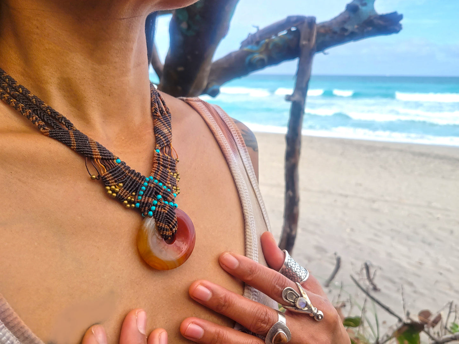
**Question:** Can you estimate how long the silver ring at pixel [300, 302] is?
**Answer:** Approx. 3.2 cm

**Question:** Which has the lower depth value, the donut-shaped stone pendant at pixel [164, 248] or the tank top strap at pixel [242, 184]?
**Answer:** The donut-shaped stone pendant

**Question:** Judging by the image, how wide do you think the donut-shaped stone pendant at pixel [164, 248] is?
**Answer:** Approx. 3.7 cm

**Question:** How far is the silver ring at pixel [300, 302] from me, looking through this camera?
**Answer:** Approx. 31.7 cm

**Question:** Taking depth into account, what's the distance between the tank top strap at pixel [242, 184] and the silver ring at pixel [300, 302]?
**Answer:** Approx. 9.8 cm

